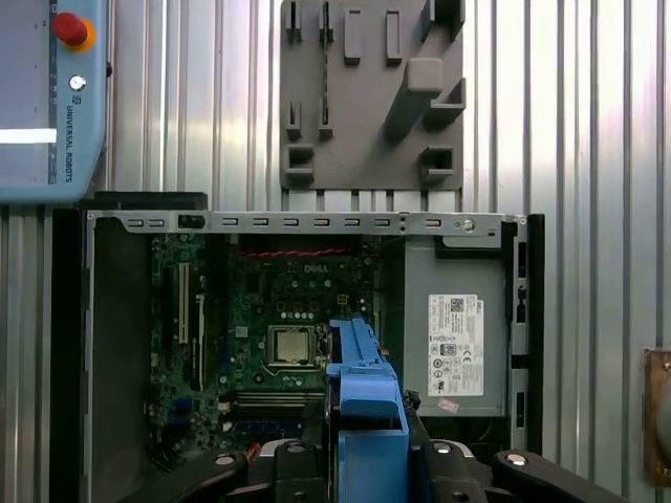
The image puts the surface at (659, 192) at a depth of 47.9 cm.
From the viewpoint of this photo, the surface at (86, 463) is 30.2 cm away.
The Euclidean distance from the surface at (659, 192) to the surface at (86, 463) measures 63.1 cm.
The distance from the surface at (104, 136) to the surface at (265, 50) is 20.0 cm.
